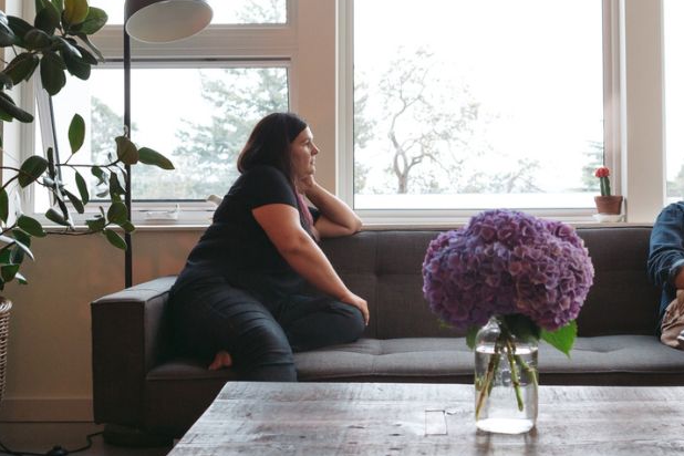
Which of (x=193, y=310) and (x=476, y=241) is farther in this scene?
(x=193, y=310)

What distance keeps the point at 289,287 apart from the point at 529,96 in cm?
142

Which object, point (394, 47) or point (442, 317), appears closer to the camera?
point (442, 317)

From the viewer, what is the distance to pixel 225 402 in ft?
6.04

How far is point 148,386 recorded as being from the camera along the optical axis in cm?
264

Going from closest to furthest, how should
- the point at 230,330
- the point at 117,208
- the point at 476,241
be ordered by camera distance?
the point at 476,241 < the point at 230,330 < the point at 117,208

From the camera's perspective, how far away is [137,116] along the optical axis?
12.4ft

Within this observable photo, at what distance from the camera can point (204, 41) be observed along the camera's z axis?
3.69m

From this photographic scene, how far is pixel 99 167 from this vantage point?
3175 millimetres

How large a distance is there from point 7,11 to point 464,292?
9.31ft

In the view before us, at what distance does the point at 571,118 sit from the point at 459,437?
7.76 feet

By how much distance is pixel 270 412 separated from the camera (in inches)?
68.5

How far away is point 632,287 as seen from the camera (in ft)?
10.1

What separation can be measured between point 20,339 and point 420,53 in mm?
1988

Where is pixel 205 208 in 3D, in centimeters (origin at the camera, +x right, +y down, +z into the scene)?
(-56, -9, 372)

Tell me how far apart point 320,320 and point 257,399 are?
3.27 feet

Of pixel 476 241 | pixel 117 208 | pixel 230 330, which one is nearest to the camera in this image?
pixel 476 241

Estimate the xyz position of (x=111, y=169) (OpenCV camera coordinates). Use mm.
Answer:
(-823, -215, 3251)

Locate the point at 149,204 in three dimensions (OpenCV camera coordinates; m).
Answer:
(-0.80, -0.11, 3.78)

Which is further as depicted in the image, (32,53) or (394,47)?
(394,47)

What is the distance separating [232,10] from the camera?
12.1ft

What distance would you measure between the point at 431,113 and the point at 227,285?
1277 mm

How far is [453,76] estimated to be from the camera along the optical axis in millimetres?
3671
